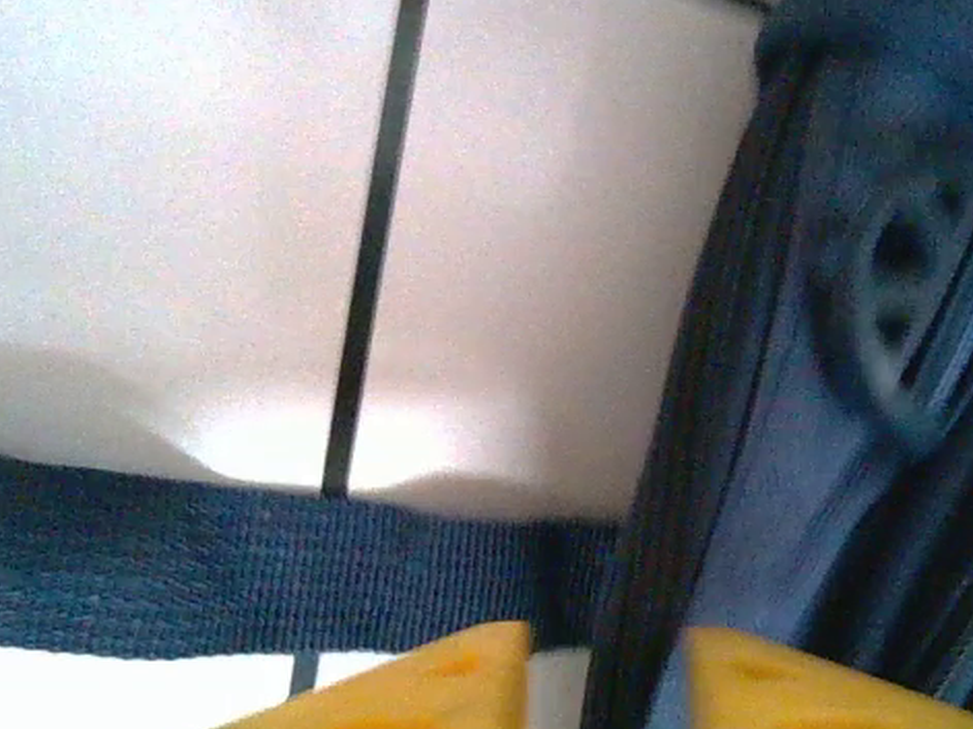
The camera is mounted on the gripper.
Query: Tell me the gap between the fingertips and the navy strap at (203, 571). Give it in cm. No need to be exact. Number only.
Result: 6
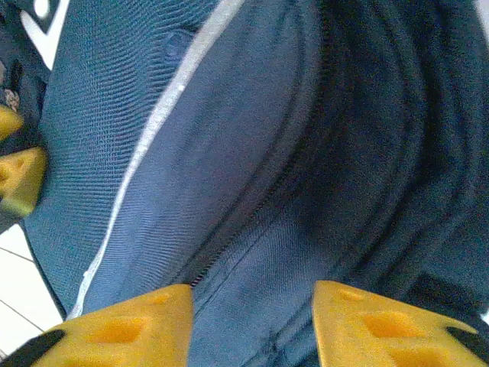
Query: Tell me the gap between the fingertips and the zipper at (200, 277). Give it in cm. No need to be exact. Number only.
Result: 4
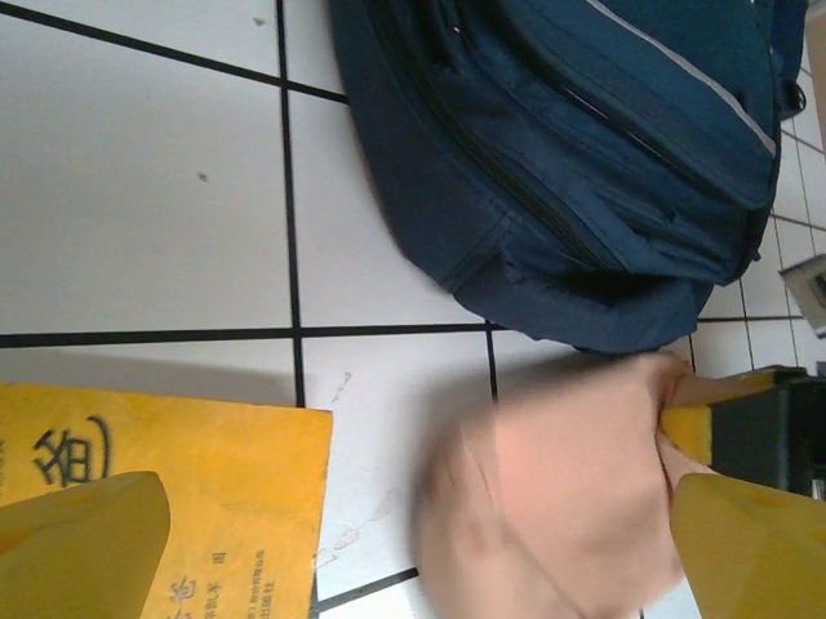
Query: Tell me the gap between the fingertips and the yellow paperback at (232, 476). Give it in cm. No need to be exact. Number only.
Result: 9
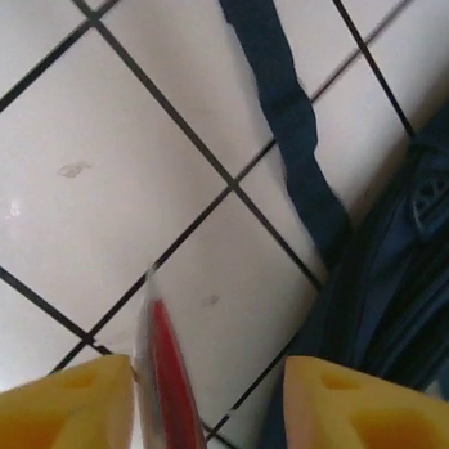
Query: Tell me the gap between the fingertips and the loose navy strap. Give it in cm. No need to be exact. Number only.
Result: 17
